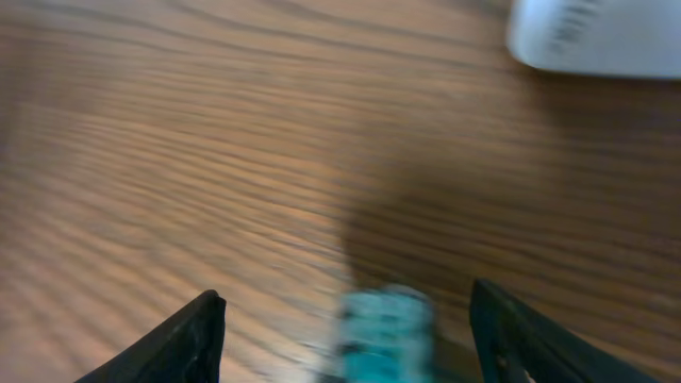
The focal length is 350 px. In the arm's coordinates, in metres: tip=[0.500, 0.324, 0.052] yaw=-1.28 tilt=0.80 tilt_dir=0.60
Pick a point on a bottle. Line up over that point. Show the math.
Bottle: pixel (603, 37)
Spot straight below the gripper: (374, 313)
Gap right in the picture ≈ 0.093 m
Gap up in the picture ≈ 0.097 m
Picture right, in the arm's axes = (cos(yaw), sin(yaw)) = (cos(-1.28), sin(-1.28)) = (0.287, -0.958)
Picture up, in the arm's axes = (-sin(yaw), cos(yaw)) = (0.958, 0.287)
Move = gap right * picture right + gap up * picture up = 0.093 * (0.287, -0.958) + 0.097 * (0.958, 0.287) = (0.120, -0.061) m
New position = tip + move = (0.500, 0.324) + (0.120, -0.061) = (0.620, 0.263) m
Distance to move = sqrt(0.120^2 + (-0.061)^2) = 0.135 m
Lined up before the move (within 0.02 m)? 0.135 >= 0.02, so no
